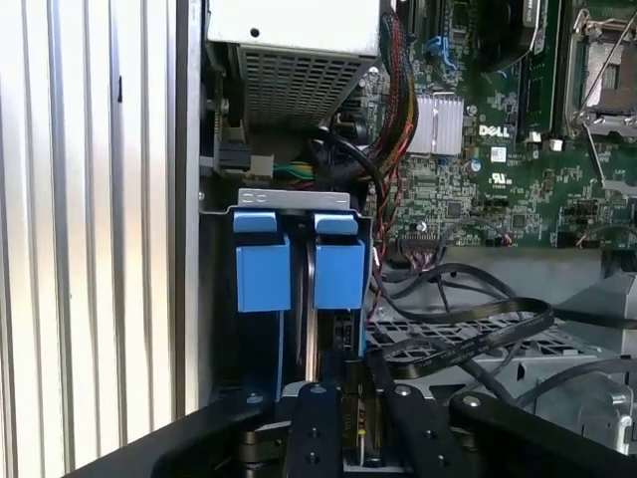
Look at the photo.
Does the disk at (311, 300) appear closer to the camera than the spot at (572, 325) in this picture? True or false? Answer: true
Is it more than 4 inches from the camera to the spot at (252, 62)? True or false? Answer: true
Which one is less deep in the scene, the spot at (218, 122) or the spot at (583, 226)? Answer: the spot at (218, 122)
